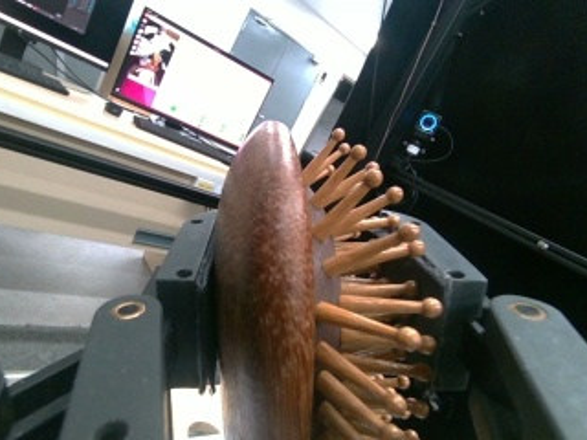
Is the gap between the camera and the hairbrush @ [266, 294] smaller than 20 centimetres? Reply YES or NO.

YES.

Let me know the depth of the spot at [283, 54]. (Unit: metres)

4.457 metres.

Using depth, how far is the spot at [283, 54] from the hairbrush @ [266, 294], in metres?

4.774 metres.

